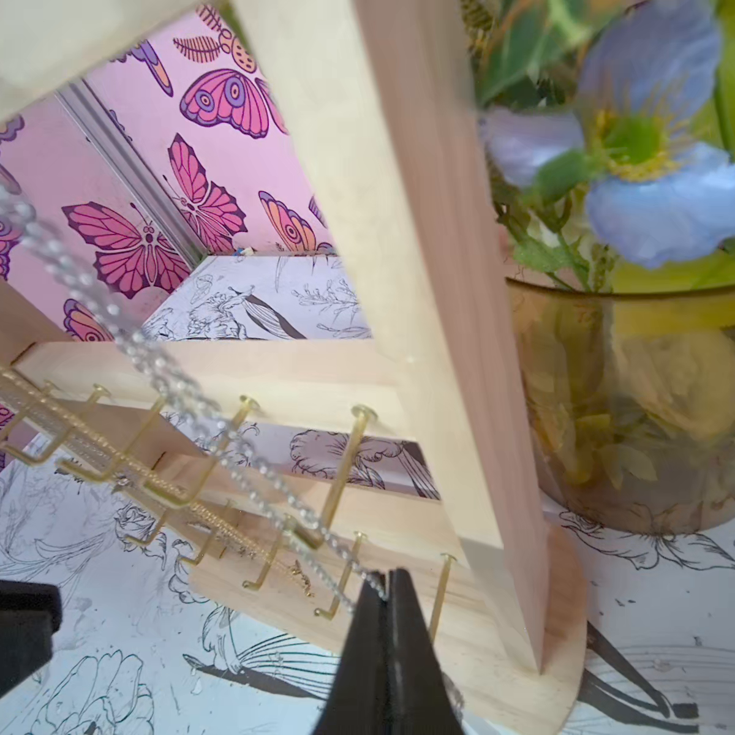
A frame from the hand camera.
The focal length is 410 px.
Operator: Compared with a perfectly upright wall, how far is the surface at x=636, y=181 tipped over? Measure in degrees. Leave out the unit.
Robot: 67
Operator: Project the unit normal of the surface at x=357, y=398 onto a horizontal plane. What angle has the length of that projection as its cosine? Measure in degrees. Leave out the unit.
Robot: 12
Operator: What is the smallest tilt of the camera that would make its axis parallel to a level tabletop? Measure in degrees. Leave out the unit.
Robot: 42
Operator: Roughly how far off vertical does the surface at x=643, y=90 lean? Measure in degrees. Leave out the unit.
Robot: 10
